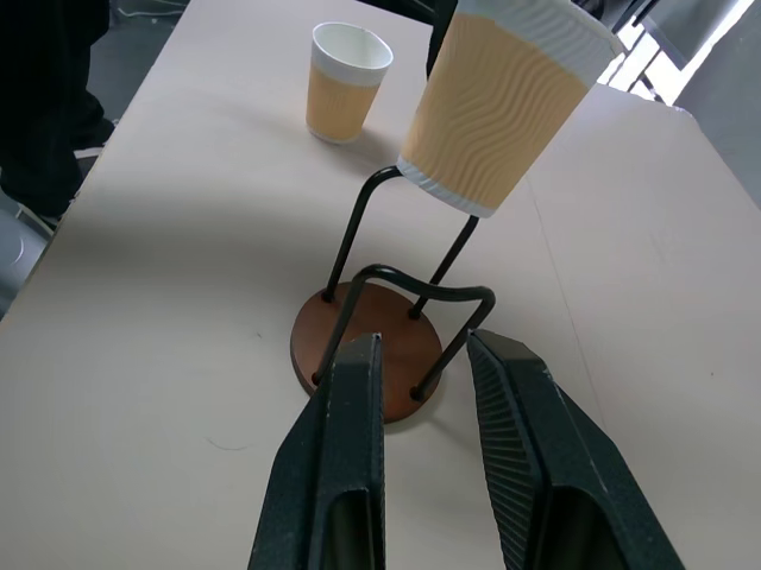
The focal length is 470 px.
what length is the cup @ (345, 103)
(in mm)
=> 98 millimeters
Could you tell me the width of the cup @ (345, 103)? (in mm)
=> 58 millimeters
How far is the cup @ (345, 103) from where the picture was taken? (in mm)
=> 393 millimeters
